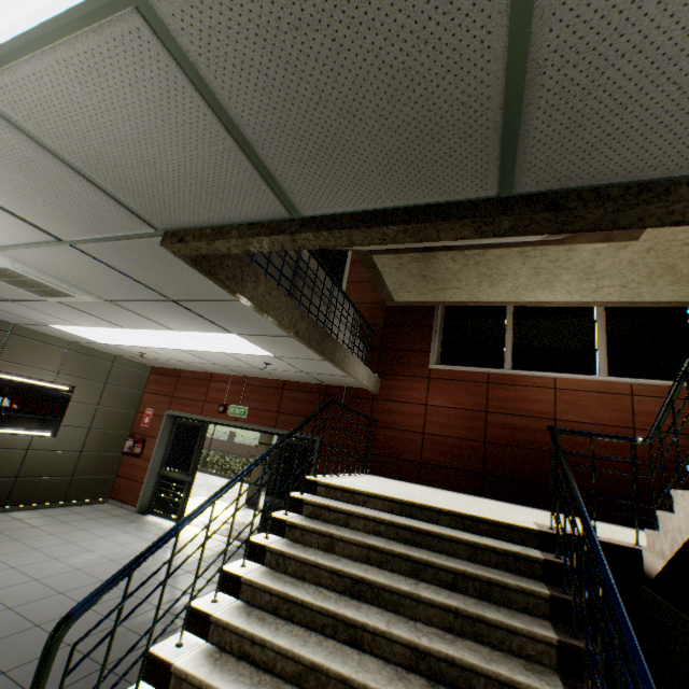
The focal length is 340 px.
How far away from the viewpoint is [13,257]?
122 inches

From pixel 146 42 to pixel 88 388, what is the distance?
27.4 feet

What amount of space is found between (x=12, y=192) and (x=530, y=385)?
21.1ft

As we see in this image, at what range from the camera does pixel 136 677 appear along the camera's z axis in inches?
117

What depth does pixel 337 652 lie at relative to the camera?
2.28 meters

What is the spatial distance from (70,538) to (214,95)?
7.20 metres

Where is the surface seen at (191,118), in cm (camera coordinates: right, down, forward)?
(-59, -87, 134)

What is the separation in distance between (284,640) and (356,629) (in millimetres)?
496

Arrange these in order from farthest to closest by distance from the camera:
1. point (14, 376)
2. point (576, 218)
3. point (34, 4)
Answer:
1. point (14, 376)
2. point (576, 218)
3. point (34, 4)

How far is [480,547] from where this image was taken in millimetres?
3029

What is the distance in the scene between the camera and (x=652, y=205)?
4.12ft

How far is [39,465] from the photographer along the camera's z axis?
674 cm

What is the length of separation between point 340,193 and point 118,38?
900mm

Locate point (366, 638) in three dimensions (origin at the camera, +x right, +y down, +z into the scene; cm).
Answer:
(15, 202, 237)

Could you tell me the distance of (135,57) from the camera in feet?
3.74

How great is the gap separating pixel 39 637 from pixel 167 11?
4939 millimetres

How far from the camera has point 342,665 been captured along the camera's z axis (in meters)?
2.16

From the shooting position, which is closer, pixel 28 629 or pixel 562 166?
pixel 562 166

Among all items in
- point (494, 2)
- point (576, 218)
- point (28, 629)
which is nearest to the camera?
point (494, 2)

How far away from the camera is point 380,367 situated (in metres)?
6.73

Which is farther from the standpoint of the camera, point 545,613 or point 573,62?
point 545,613

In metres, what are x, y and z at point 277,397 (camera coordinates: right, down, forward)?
(-1.43, 1.13, 7.33)

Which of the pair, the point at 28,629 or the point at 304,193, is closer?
the point at 304,193
